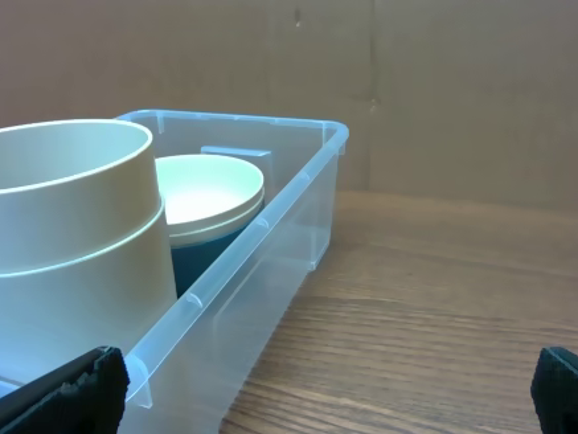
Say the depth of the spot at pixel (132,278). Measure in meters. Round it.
I'd estimate 0.18 m.
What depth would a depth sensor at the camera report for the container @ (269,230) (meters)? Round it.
0.27 m from the camera.
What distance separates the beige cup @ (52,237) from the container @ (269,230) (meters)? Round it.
~0.13 m
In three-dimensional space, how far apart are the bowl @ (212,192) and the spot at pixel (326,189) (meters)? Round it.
About 0.13 m apart.
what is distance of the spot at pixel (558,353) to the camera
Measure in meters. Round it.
It's 0.08 m away.
